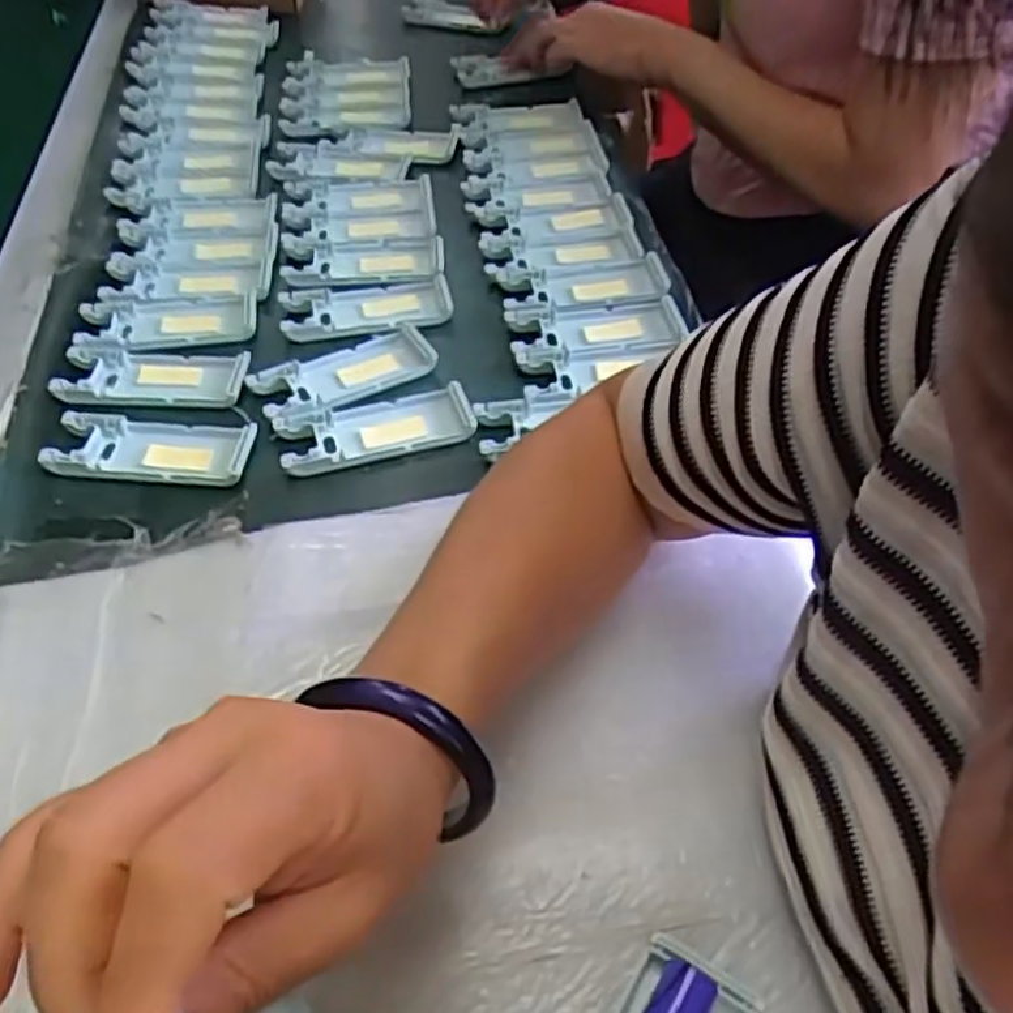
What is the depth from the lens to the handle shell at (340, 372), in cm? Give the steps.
Opposite edges: (263, 409), (437, 354)
Physical span parallel to the image plane ~ 10.6 cm
Span in pixels = sqrt((437 - 263)**2 + (409 - 354)**2) = 182 px
Focal length ~ 910 px
Distance from the camera = focal length * physical span / span in pixels = 910 * 10.6 / 182 = 53.0 cm
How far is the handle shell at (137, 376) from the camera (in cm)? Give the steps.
Opposite edges: (52, 379), (244, 380)
Physical span parallel to the image plane ~ 11.1 cm
Span in pixels = sqrt((244 - 52)**2 + (380 - 379)**2) = 192 px
Distance from the camera = focal length * physical span / span in pixels = 910 * 11.1 / 192 = 52.6 cm
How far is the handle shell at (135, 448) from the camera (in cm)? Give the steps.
Opposite edges: (39, 451), (246, 465)
Physical span parallel to the image plane ~ 11.1 cm
Span in pixels = sqrt((246 - 39)**2 + (465 - 451)**2) = 207 px
Distance from the camera = focal length * physical span / span in pixels = 910 * 11.1 / 207 = 48.8 cm
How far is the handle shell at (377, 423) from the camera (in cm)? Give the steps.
Opposite edges: (279, 459), (473, 410)
Physical span parallel to the image plane ~ 10.9 cm
Span in pixels = sqrt((473 - 279)**2 + (459 - 410)**2) = 200 px
Distance from the camera = focal length * physical span / span in pixels = 910 * 10.9 / 200 = 49.6 cm
